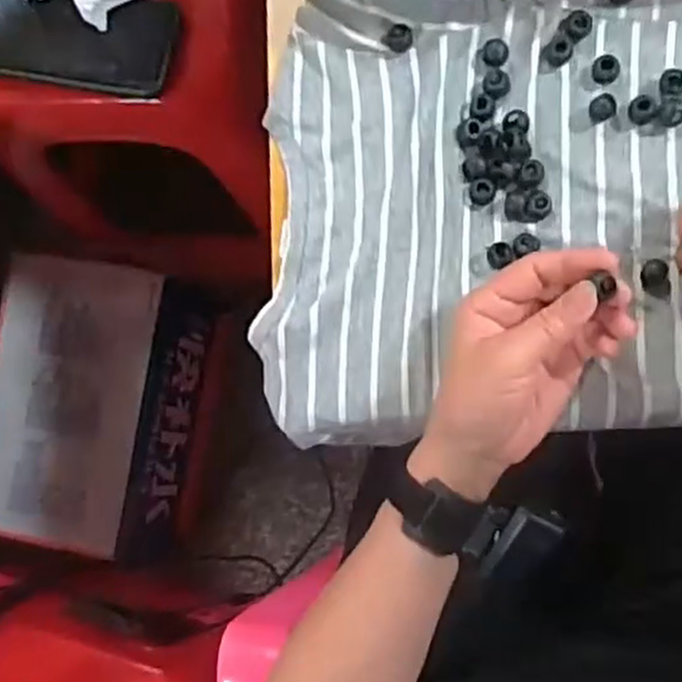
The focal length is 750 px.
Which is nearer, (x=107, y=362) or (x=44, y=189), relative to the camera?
(x=44, y=189)

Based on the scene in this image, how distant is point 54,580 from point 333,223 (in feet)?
1.95

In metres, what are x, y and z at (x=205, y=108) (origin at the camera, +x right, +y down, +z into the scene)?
(-0.110, -0.186, 0.645)

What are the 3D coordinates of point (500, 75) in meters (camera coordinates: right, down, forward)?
(0.095, -0.155, 0.466)

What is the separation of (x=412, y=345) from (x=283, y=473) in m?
0.58

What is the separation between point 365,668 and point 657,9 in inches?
16.56

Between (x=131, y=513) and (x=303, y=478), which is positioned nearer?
(x=131, y=513)

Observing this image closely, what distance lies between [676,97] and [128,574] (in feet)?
2.54

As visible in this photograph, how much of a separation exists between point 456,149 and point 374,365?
5.47 inches

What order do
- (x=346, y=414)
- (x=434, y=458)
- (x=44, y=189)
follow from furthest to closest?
(x=44, y=189) > (x=346, y=414) > (x=434, y=458)

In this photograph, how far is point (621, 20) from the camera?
0.47 metres

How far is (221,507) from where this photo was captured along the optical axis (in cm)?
97.7

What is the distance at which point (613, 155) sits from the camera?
453 mm

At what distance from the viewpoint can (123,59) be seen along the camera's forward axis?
0.62 m

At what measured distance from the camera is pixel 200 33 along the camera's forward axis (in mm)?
620

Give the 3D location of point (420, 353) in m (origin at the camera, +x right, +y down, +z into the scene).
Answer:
(0.048, 0.009, 0.453)

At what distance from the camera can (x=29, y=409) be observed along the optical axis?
2.846 feet

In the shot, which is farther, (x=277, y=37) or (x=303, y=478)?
(x=303, y=478)

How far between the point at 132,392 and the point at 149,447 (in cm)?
6.8

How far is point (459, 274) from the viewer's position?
0.46m

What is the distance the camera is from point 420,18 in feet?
1.59

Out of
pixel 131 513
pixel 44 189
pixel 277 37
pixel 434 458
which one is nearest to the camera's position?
pixel 434 458

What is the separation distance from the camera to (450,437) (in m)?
0.40
